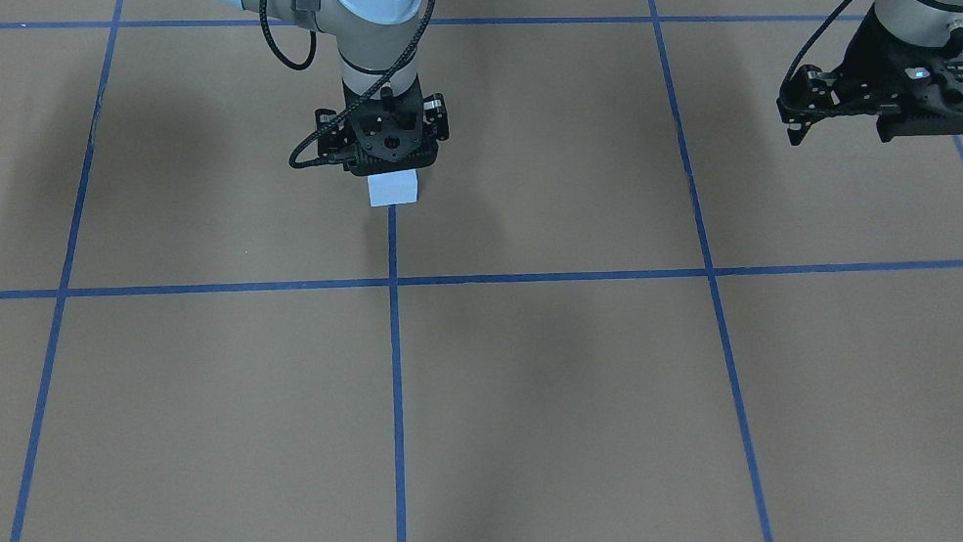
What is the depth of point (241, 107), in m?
0.924
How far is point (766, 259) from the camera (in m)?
0.874
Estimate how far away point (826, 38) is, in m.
1.020
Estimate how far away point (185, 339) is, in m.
0.790
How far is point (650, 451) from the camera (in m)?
0.764
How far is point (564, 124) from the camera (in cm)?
94.0
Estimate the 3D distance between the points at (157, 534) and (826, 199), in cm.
91.5
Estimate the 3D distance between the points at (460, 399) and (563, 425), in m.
0.121
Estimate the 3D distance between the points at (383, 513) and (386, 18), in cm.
51.7
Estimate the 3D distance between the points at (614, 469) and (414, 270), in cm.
32.3
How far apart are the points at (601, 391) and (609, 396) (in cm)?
1.0
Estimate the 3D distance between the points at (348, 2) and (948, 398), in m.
0.834
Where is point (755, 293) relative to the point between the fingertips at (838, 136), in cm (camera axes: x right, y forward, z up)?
-2.2, 14.0, -18.4
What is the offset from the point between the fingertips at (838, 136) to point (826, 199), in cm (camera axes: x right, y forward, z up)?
10.4, 20.4, -6.6
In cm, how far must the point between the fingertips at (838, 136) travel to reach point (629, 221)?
26.3
